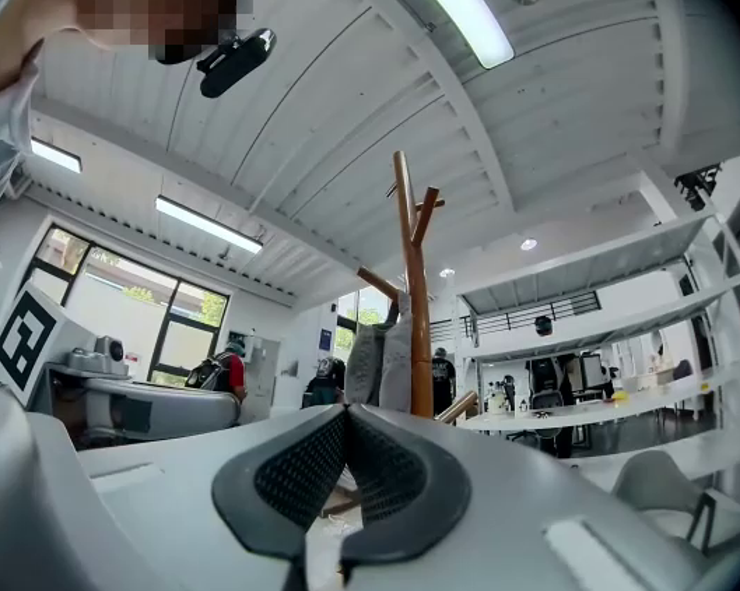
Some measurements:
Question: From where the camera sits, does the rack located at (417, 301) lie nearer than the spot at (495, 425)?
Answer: yes

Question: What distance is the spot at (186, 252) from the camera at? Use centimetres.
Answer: 273.6 centimetres

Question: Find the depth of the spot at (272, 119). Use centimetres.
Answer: 123.7 centimetres

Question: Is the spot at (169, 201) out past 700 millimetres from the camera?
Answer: yes

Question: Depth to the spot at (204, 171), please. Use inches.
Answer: 60.6 inches

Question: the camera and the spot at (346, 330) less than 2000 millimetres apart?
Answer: no

